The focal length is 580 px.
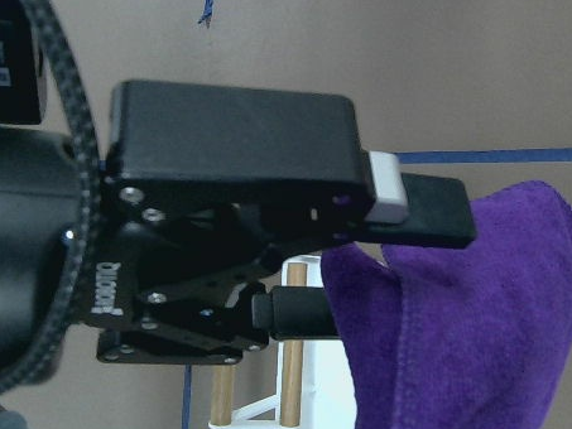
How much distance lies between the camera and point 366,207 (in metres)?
0.14

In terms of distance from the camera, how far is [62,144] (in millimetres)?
150

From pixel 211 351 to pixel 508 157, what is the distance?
329mm

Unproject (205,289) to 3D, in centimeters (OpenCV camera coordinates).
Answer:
(-2.2, 2.0, 16.0)

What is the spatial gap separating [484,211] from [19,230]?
0.15m

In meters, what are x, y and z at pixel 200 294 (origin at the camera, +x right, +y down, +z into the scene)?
(-0.024, 0.023, 0.169)

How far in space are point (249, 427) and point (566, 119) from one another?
0.33m

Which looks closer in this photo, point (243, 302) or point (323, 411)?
point (243, 302)

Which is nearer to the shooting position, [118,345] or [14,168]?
[14,168]

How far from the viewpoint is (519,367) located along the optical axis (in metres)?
0.17

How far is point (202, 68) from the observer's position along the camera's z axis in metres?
0.65

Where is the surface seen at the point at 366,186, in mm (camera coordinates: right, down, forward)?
(19, -7, 134)

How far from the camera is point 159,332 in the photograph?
0.18 m

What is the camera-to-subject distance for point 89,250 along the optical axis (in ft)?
0.45

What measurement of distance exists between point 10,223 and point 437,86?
41.5cm

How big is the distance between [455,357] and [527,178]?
0.32 m

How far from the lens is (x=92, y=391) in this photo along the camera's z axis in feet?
2.38

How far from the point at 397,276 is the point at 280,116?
0.07 meters

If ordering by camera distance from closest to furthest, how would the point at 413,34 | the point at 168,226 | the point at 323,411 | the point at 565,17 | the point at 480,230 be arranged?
the point at 168,226 < the point at 480,230 < the point at 565,17 < the point at 413,34 < the point at 323,411

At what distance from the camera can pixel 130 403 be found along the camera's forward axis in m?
0.69

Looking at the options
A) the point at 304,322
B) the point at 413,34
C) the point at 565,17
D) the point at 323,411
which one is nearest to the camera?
the point at 304,322

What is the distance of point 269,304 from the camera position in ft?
0.71
